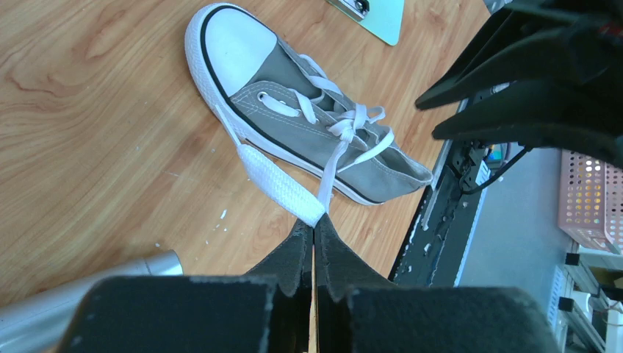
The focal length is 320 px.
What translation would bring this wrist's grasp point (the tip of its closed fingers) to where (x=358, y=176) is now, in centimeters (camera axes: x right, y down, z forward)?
(4.3, -2.1, 16.5)

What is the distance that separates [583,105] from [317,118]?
0.174m

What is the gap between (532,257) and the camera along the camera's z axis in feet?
2.045

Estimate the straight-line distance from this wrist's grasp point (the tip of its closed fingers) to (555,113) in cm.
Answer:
13.8

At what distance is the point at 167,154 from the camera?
0.247 meters

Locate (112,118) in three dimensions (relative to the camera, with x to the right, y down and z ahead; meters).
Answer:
(-0.147, -0.044, 0.226)

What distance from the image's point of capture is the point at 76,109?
0.214 m

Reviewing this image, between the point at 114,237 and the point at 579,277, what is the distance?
94.2 centimetres

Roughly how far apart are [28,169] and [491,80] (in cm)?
28.0

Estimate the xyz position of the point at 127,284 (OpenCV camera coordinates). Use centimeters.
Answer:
(-2.1, 1.1, 3.4)

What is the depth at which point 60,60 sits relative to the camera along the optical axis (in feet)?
0.692

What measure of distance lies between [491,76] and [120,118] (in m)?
0.244

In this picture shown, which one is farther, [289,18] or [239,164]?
[289,18]

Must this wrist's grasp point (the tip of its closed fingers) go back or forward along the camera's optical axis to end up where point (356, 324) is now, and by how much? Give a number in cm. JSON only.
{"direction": "back", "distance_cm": 11.6}

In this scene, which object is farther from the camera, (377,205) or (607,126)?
(377,205)

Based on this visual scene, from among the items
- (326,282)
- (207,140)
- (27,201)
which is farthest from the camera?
(207,140)

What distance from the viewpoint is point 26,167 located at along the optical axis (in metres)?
0.197

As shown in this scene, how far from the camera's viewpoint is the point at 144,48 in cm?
24.1

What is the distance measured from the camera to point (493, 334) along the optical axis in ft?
0.102

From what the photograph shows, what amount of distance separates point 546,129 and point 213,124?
23.4 centimetres

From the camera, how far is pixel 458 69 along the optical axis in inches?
8.29

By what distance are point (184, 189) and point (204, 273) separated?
0.071 metres

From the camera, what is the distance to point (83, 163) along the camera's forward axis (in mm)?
215

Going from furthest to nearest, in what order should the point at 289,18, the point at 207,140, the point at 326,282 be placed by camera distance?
the point at 289,18, the point at 207,140, the point at 326,282

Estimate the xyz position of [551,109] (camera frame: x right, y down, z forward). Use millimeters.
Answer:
(126, -38, 170)

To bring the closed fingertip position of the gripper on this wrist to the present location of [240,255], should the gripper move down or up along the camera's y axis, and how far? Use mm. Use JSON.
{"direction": "down", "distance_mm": 49}
